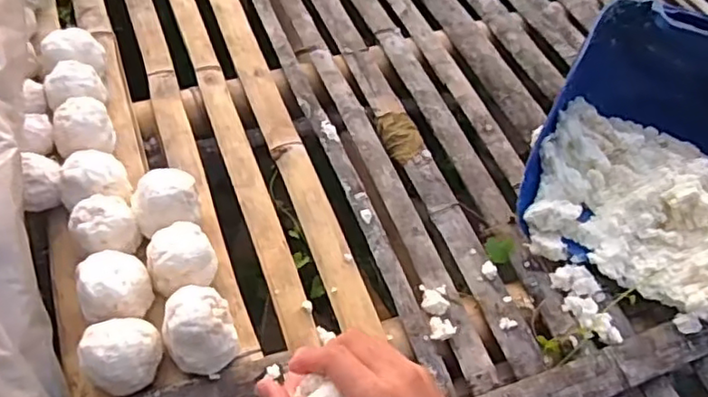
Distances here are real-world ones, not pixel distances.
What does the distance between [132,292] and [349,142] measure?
1.082 ft

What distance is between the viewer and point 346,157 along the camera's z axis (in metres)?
0.791

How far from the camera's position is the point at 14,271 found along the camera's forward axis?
59.0 cm

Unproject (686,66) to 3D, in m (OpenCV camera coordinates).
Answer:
(0.429, -0.171, 0.798)

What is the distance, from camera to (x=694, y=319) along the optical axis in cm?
64.6

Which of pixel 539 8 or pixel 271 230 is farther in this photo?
pixel 539 8

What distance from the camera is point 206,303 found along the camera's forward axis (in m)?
0.600

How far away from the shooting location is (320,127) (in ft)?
2.685

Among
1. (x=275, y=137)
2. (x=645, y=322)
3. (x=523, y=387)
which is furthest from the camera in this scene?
(x=275, y=137)

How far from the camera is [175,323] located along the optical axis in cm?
58.4

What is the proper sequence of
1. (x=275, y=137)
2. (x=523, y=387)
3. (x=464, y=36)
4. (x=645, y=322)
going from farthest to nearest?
(x=464, y=36)
(x=275, y=137)
(x=645, y=322)
(x=523, y=387)

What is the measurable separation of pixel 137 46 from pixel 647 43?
0.711 m

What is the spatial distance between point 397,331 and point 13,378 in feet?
1.183

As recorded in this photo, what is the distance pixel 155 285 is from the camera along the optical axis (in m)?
0.653

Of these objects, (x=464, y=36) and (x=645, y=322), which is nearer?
(x=645, y=322)

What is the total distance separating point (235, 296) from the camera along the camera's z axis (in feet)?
2.217

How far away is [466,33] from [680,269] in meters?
0.463

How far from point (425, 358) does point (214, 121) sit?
16.19 inches

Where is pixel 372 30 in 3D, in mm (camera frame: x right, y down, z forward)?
(28, -257, 942)

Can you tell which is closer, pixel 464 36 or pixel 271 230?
pixel 271 230

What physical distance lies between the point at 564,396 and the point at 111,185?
20.74 inches

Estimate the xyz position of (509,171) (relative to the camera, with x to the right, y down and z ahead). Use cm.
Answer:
(19.6, -3.5, 78.7)

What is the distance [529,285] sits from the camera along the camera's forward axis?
70.1cm
